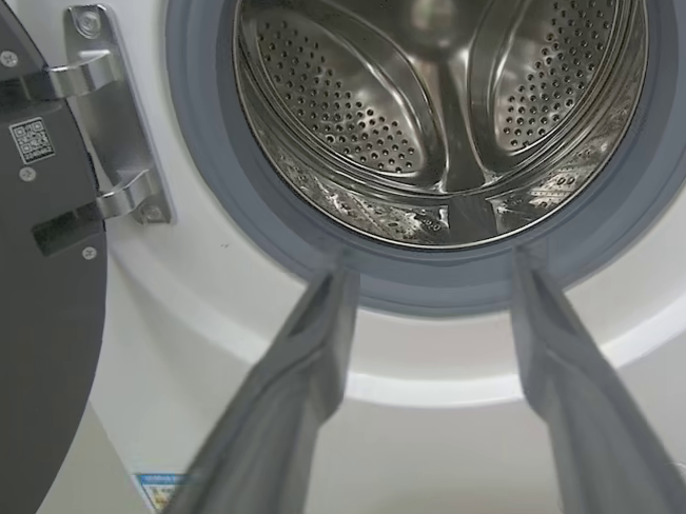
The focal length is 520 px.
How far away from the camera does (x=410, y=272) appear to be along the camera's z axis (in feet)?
1.399

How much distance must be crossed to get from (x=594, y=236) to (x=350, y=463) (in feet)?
1.001

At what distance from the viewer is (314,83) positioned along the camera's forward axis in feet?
2.355

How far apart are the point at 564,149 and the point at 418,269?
37.9cm

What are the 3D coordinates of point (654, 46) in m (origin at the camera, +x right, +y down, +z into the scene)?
(0.199, -0.136, 0.299)

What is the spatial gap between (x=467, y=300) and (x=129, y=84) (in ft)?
0.889

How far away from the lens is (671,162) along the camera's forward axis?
31.2 centimetres

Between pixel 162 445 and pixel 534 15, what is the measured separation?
63.0 centimetres

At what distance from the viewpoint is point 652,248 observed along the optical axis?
350mm

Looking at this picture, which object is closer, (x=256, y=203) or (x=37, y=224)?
(x=37, y=224)

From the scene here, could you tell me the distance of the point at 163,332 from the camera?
0.427 meters

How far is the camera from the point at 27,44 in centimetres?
28.3

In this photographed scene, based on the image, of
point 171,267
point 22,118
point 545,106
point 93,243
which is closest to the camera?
point 22,118

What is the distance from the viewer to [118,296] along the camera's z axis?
41.2 cm

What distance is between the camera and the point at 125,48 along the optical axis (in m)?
0.330

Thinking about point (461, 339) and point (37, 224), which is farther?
point (461, 339)

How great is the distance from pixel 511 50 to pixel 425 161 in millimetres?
195

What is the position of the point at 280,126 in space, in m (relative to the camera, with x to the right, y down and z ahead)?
(-0.085, -0.180, 0.742)

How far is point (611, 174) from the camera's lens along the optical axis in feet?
1.194

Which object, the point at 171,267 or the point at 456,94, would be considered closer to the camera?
the point at 171,267

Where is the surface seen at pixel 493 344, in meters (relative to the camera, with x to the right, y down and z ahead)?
(0.123, 0.074, 0.420)

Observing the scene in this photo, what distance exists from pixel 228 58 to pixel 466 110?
43.2 cm

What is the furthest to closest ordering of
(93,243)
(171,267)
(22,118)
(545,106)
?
1. (545,106)
2. (171,267)
3. (93,243)
4. (22,118)
